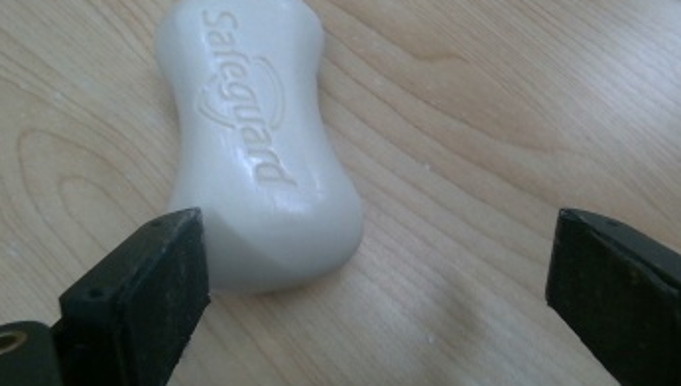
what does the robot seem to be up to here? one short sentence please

it looks like it's getting ready to pick up a bar of soap.

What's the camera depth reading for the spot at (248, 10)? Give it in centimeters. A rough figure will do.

12 centimetres.

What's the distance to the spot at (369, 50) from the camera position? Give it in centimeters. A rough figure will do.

16 centimetres.

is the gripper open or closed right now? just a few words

it's wide open

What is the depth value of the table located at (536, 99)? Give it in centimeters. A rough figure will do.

16 centimetres.

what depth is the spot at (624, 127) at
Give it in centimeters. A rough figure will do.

15 centimetres.

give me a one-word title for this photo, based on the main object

soap

